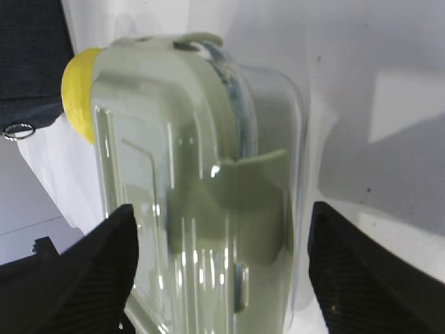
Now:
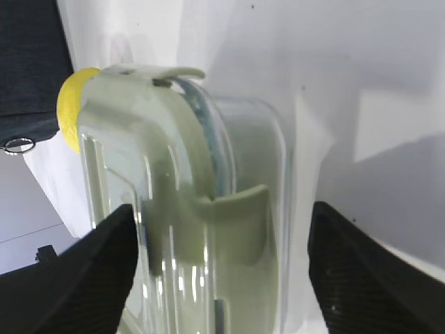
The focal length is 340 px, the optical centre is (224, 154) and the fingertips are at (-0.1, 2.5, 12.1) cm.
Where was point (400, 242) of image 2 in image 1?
[416, 221]
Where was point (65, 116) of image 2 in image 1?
[69, 96]
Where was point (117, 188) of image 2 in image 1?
[132, 161]
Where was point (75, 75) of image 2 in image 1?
[80, 55]
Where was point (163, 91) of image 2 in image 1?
[185, 53]
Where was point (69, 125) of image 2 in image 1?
[74, 105]
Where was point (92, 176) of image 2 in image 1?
[104, 150]
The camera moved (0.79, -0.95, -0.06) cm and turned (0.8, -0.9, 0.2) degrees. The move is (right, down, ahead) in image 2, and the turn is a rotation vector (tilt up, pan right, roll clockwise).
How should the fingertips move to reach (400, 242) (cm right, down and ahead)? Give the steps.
Match in image 1: (416, 221)
Lens distortion: small
Corrected for the turn = (416, 221) rotated by (-0.8, 0.9, -0.2) degrees = (424, 226)
Disparity in x = 424 − 400 = 24 px
Pixels from centre = 424 − 224 = 200 px
Depth = (focal length × move right − pixels from centre × move ahead) ÷ disparity = (340 × 0.79 − 200 × (-0.06)) ÷ 24 = (268.6 − (-12)) ÷ 24 = 280.6 ÷ 24 = 11.7 cm
Right of the camera = (x − centre x) × depth ÷ focal length = (400 − 224) × 11.7 ÷ 340 = 6.1 cm
Down from the camera = (y − centre y) × depth ÷ focal length = (242 − 154) × 11.7 ÷ 340 = 3.0 cm
From the fingertips = (right, down, depth) − fingertips = (6.1, 3.0, 11.7) − (-0.1, 2.5, 12.1) = (6.2, 0.5, -0.4) cm
If I closed now, would that point be between the fingertips? no
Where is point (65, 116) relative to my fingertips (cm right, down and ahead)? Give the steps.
Match in image 1: (69, 96)
Lens distortion: small
Corrected for the turn = (69, 96) rotated by (-0.8, 0.9, -0.2) degrees = (76, 102)
Disparity in y = 102 − 116 = -14 px
Pixels from centre = 102 − 154 = -52 px
Depth = (focal length × move down − pixels from centre × move ahead) ÷ disparity = (340 × (-0.95) − (-52) × (-0.06)) ÷ (-14) = (-323 − 3.12) ÷ (-14) = -326.12 ÷ (-14) = 23.3 cm
Right of the camera = (x − centre x) × depth ÷ focal length = (65 − 224) × 23.3 ÷ 340 = -10.9 cm
Down from the camera = (y − centre y) × depth ÷ focal length = (116 − 154) × 23.3 ÷ 340 = -2.6 cm
From the fingertips = (right, down, depth) − fingertips = (-10.9, -2.6, 23.3) − (-0.1, 2.5, 12.1) = (-10.8, -5.1, 11.2) cm
If I closed now, would that point be between the fingertips? no
